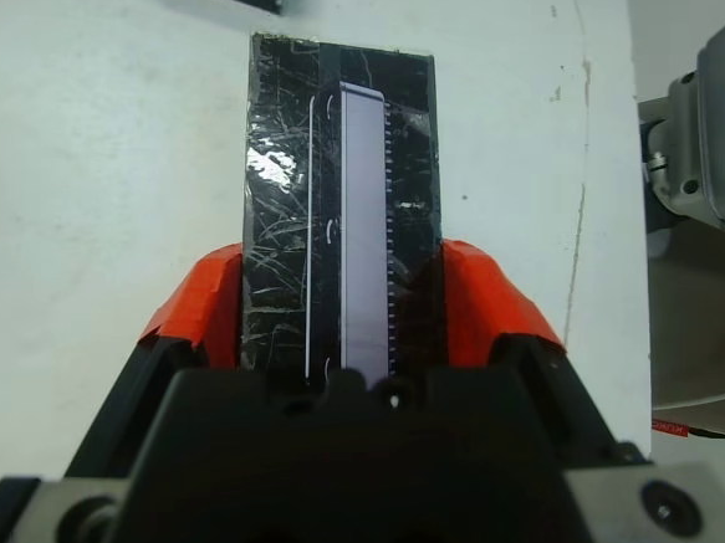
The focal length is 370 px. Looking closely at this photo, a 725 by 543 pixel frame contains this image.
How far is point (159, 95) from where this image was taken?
4.58 inches

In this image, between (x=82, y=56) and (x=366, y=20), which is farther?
(x=366, y=20)

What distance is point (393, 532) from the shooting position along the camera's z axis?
0.135 ft

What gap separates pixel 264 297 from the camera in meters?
0.102

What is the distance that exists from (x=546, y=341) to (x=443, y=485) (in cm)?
4.9

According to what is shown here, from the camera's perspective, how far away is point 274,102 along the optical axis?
0.372 ft

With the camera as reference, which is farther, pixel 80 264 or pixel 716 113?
pixel 716 113

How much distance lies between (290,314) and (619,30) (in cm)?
26.7

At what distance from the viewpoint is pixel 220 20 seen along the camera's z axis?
12.9 cm

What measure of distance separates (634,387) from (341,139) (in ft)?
0.607

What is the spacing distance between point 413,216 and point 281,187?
0.041 m

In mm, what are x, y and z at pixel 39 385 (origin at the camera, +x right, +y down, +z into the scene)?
(-84, 30, 92)

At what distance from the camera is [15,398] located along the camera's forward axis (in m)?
0.089

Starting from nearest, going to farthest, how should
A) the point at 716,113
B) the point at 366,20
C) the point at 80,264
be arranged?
the point at 80,264 < the point at 366,20 < the point at 716,113

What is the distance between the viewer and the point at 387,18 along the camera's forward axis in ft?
0.524

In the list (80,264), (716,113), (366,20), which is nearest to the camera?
(80,264)

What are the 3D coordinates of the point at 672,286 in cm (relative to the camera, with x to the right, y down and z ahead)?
(27.3, 1.3, 34.0)

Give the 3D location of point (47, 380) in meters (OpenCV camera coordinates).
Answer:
(-0.083, 0.029, 0.093)

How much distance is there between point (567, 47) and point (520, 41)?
0.114 ft

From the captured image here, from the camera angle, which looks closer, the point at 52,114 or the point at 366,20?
the point at 52,114

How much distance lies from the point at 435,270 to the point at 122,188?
9.6cm

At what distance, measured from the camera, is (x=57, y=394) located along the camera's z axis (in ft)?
0.306

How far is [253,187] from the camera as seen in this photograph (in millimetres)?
108
